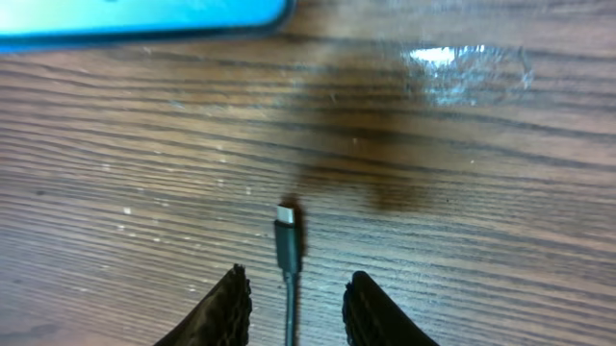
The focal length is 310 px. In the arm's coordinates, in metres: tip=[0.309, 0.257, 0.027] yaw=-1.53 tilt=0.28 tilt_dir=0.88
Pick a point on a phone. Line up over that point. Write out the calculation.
Phone: at (43, 24)
Where the gripper would land: (322, 237)
Offset right in the image ≈ -0.122 m
Offset up in the image ≈ 0.086 m
Image right, in the arm's axes = (cos(yaw), sin(yaw)) = (cos(-1.53), sin(-1.53)) = (0.041, -0.999)
Image up, in the arm's axes = (-sin(yaw), cos(yaw)) = (0.999, 0.041)
Move = offset right · image right + offset up · image up = -0.122 · (0.041, -0.999) + 0.086 · (0.999, 0.041) = (0.081, 0.125) m
Target = tip + move = (0.309, 0.257) + (0.081, 0.125) = (0.390, 0.382) m
Distance to move = √(0.081² + 0.125²) = 0.149 m
Lined up before the move (within 0.02 m)? 0.149 ≥ 0.02, so no
